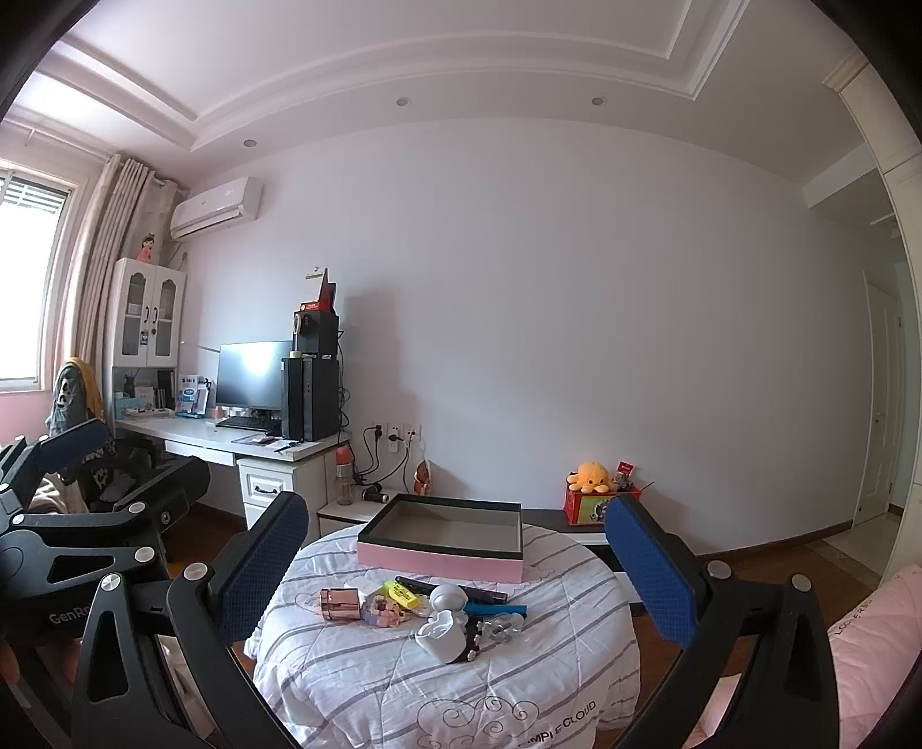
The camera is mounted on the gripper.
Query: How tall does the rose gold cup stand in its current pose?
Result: 38 millimeters
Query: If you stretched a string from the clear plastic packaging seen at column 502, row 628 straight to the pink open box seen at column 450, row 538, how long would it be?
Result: 291 millimeters
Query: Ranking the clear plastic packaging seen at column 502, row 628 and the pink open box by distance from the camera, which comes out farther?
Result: the pink open box
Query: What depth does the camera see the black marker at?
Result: 431 millimeters
